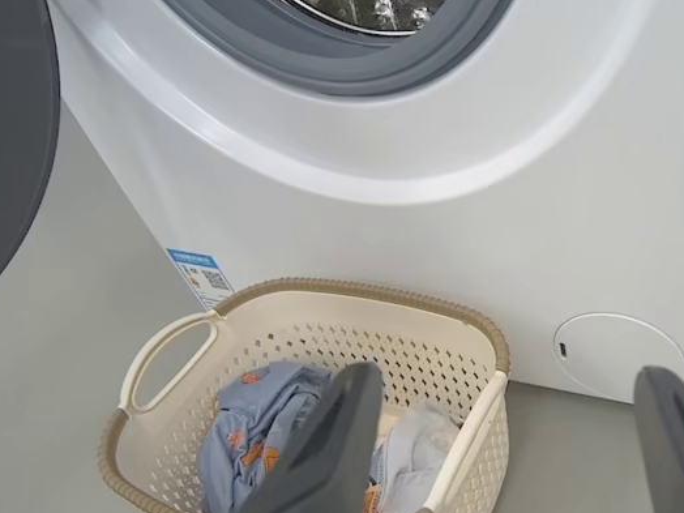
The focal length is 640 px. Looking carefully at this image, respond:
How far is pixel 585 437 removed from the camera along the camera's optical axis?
504 mm

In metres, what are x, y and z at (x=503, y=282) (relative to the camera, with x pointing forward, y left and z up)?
(0.470, -0.117, -0.019)

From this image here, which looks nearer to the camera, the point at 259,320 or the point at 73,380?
the point at 259,320

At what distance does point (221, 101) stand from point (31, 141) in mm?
129

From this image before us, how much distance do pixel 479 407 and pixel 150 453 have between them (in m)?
0.27

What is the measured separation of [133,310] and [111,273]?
0.338 ft

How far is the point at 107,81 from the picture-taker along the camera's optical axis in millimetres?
559

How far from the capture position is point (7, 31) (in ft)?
1.54

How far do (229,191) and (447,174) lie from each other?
20.5 centimetres

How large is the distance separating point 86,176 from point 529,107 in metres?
0.96

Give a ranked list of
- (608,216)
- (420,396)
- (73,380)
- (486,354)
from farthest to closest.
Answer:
(73,380)
(420,396)
(486,354)
(608,216)

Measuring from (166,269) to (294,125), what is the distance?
455mm

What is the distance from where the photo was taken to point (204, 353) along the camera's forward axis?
1.883ft

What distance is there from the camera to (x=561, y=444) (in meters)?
0.51

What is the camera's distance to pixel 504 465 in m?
0.47

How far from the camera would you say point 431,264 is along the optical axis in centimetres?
49.8

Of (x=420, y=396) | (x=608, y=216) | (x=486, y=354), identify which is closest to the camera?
(x=608, y=216)

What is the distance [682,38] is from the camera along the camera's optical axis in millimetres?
286

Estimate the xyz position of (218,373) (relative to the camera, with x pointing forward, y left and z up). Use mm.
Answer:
(581, 102, -99)

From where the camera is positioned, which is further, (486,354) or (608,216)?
(486,354)

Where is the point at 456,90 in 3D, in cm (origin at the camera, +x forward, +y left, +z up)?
(40.3, -7.0, 10.3)

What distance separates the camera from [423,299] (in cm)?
51.3

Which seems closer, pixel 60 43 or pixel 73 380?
pixel 60 43
